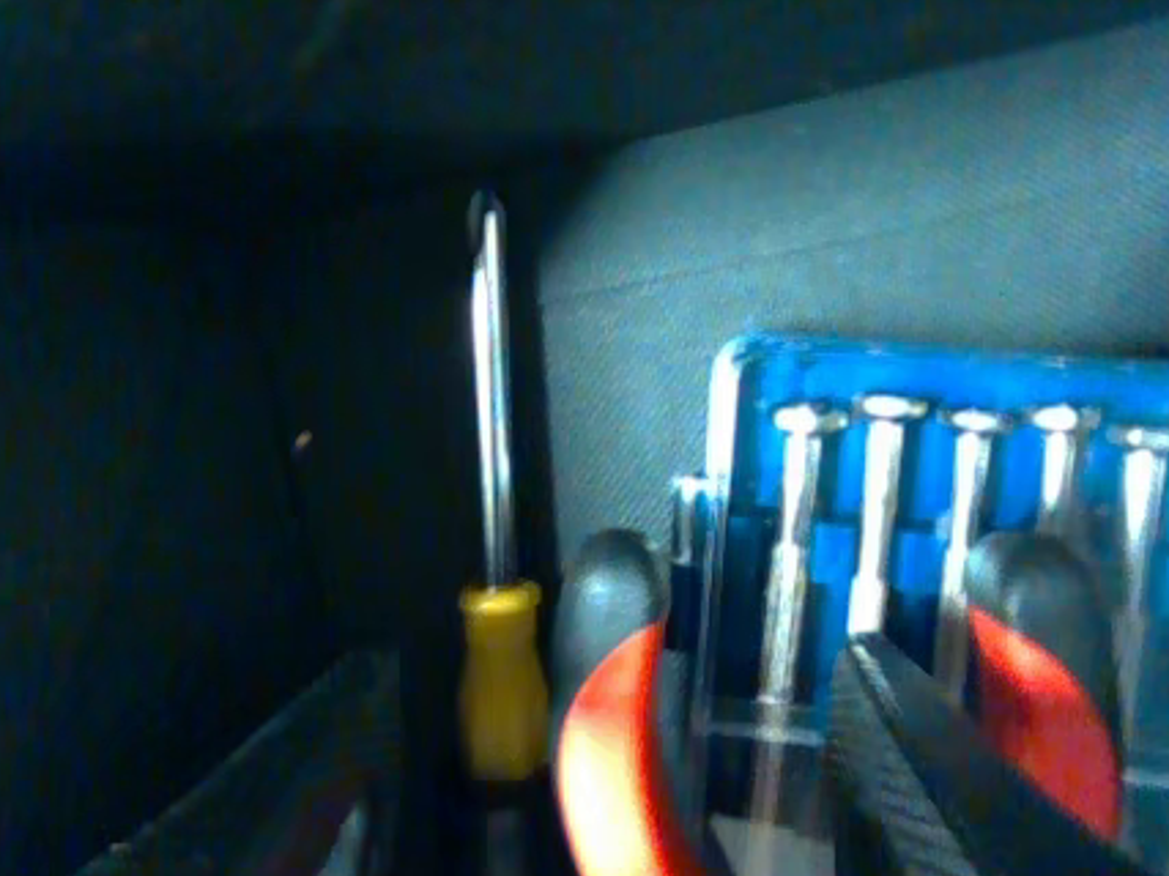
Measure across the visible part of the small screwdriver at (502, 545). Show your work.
True size: about 7.4 cm
Edges: (502, 212), (502, 781)
Size in the image = 781 - 212 = 569 px
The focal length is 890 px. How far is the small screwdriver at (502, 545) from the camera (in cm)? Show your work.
Distance from the camera = focal length * true size / size in the image = 890 * 7.4 / 569 = 11.6 cm
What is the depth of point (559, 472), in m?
0.119
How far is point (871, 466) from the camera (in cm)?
10.9
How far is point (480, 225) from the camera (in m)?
0.114
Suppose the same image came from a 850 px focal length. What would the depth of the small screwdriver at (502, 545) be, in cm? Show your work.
Distance from the camera = focal length * true size / size in the image = 850 * 7.4 / 569 = 11.1 cm
